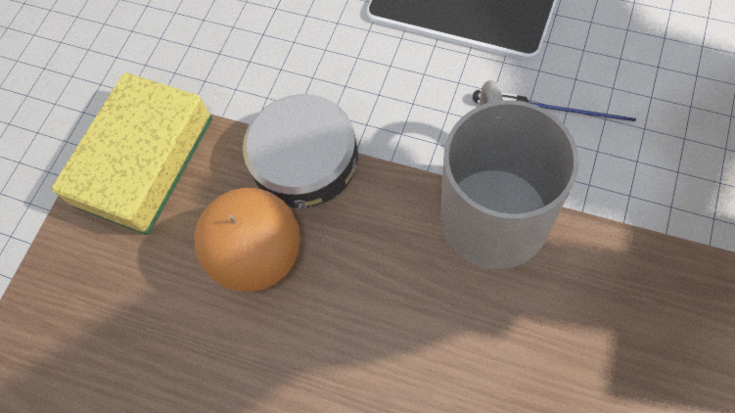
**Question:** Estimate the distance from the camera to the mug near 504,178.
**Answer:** Its depth is about 48.4 cm.

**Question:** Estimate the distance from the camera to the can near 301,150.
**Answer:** Its depth is about 47.3 cm.

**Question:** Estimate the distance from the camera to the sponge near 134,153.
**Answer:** Its depth is about 48.4 cm.

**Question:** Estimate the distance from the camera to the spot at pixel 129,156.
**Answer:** Its depth is about 48.4 cm.

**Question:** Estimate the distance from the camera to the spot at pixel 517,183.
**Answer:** Its depth is about 48.2 cm.

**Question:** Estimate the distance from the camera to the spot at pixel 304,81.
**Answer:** Its depth is about 53.8 cm.

